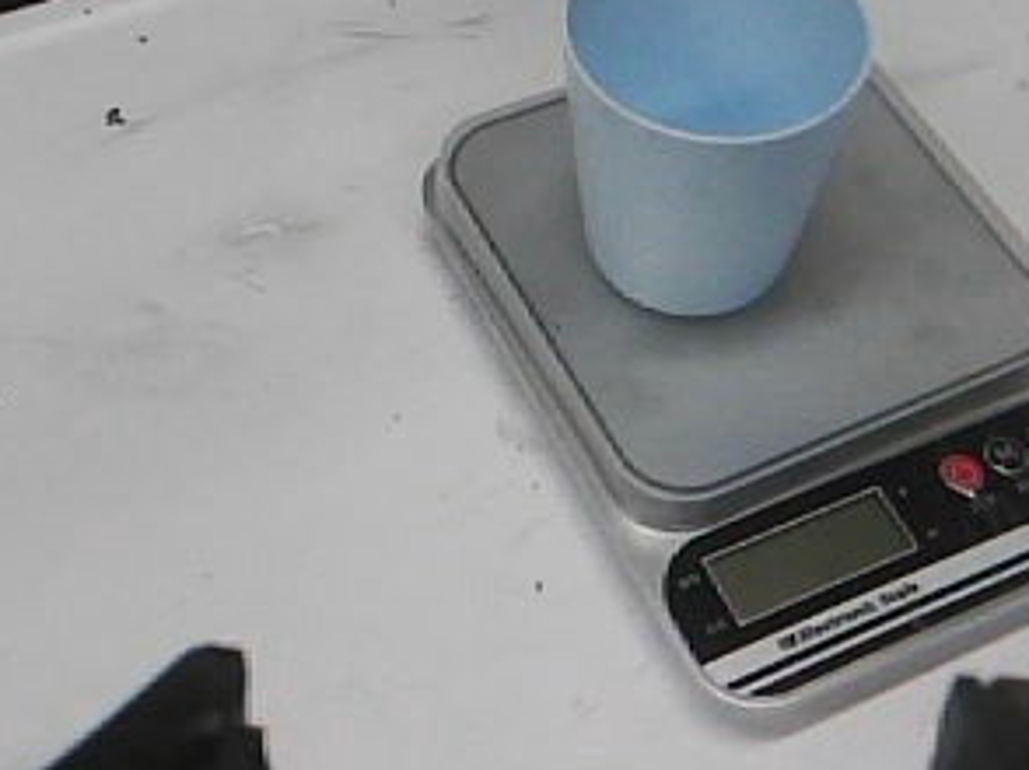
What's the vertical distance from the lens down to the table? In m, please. 0.399
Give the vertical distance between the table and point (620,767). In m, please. 0.000
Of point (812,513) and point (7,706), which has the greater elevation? point (812,513)
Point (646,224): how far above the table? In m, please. 0.080
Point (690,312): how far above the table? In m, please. 0.043
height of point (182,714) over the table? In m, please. 0.301
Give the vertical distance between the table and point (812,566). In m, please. 0.022
